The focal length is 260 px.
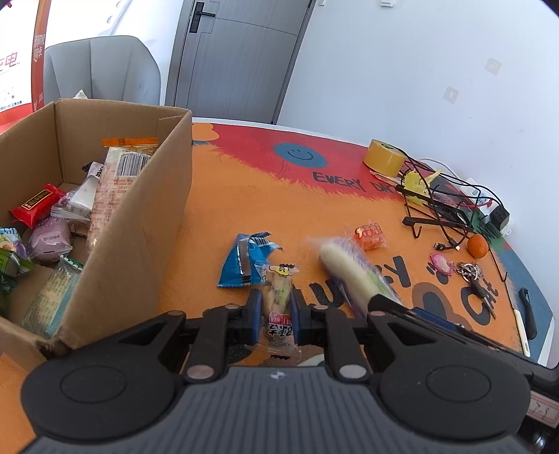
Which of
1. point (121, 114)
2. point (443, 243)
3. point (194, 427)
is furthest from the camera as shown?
point (443, 243)

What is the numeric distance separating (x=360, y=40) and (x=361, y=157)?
0.949m

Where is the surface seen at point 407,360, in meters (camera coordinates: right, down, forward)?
(0.037, 0.035, 0.060)

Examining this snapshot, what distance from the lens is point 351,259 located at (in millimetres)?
199

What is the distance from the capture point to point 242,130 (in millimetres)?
444

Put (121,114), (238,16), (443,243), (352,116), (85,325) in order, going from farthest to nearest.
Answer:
(238,16) → (352,116) → (443,243) → (121,114) → (85,325)

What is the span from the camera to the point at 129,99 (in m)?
0.674

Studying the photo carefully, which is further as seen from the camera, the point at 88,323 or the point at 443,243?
the point at 443,243

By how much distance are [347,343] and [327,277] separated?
0.525 feet

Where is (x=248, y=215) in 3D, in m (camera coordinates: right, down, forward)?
(-0.030, -0.020, 0.270)

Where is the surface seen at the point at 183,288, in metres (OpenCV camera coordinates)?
(-0.070, 0.041, 0.185)

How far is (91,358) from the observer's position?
0.177 feet

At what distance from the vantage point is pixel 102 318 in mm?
73

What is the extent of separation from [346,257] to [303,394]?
0.519ft

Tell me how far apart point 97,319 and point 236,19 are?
1884mm

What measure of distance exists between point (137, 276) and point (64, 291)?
0.064 metres

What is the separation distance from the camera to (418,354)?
6.1 centimetres

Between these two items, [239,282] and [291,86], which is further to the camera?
[291,86]

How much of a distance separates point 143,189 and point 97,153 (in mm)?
150

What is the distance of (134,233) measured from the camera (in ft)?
0.342

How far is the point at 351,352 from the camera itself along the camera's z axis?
68 millimetres

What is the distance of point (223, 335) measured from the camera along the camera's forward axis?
0.079 m

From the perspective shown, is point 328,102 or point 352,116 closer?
point 352,116
